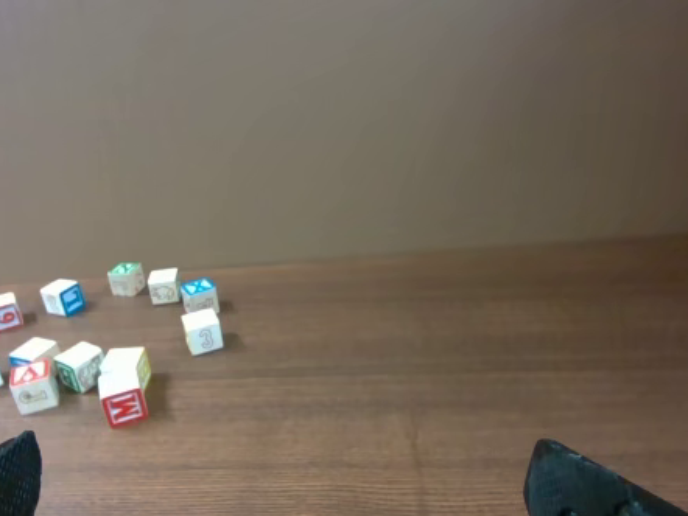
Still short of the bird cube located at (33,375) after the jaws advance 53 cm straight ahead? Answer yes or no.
no
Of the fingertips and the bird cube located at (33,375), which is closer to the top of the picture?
the bird cube located at (33,375)
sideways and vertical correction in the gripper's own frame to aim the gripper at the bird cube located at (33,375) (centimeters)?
left: 20.5 cm / down: 17.0 cm
